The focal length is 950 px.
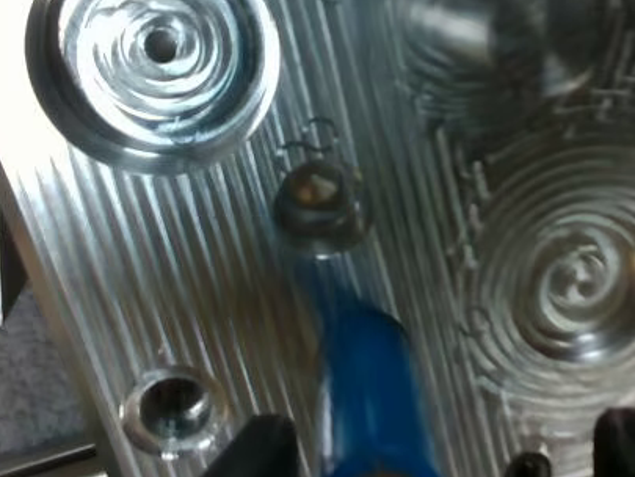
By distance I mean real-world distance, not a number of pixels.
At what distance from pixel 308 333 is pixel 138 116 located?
0.166 ft

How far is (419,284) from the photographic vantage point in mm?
181

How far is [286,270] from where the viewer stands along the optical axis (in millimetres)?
178

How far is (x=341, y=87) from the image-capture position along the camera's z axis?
167 millimetres

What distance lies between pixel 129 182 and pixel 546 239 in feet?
0.257

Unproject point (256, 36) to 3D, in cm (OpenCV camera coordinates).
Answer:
(-1.0, -3.5, 16.4)

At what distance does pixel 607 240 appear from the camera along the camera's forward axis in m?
0.183

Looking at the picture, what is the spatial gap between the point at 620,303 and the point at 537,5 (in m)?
0.085

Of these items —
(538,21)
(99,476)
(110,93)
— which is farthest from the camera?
(99,476)

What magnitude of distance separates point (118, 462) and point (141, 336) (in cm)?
2.6

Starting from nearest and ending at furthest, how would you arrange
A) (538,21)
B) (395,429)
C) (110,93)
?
(538,21) < (395,429) < (110,93)

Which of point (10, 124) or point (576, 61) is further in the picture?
point (10, 124)

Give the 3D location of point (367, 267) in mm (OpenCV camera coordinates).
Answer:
(9, 5, 179)

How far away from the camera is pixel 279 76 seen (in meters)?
0.166

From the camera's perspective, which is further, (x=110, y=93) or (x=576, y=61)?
(x=110, y=93)

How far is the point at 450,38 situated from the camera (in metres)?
0.164

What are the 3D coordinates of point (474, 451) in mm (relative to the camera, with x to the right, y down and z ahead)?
(32, 43, 195)

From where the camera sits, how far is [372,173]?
173 mm

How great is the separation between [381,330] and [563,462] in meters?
0.054

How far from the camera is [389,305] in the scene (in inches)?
7.17

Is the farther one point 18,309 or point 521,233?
point 18,309

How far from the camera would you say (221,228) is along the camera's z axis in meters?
0.174
